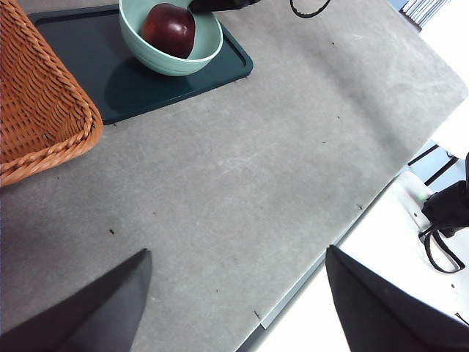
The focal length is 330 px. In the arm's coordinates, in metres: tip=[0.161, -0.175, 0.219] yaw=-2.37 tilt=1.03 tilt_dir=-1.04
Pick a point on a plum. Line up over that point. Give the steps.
Plum: pixel (171, 28)
Where the gripper would land: (152, 346)
Gap right in the picture ~ -0.038 m (measured parallel to the ground, though from here the point appears right of the landing spot)
Gap up in the picture ~ 0.313 m
Picture right, in the arm's axes = (cos(yaw), sin(yaw)) = (cos(-2.37), sin(-2.37)) = (-0.717, -0.697)
Picture up, in the arm's axes = (-sin(yaw), cos(yaw)) = (0.697, -0.717)
Move = gap right * picture right + gap up * picture up = -0.038 * (-0.717, -0.697) + 0.313 * (0.697, -0.717) = (0.245, -0.198) m
Target = tip + move = (0.161, -0.175) + (0.245, -0.198) = (0.406, -0.373) m
Length of the move = sqrt(0.245**2 + (-0.198)**2) = 0.315 m
Lined up to begin with (within 0.02 m)? 0.315 >= 0.02, so no
